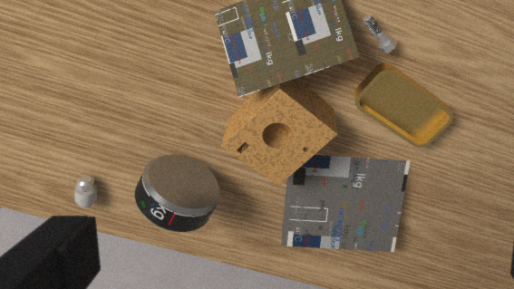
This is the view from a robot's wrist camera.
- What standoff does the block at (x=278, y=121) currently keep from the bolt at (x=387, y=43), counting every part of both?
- 8 cm
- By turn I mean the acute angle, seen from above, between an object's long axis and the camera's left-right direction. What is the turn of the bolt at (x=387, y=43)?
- 49°
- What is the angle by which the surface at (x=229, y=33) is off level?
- 35°
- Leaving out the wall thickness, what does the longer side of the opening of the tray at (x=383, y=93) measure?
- 9 cm
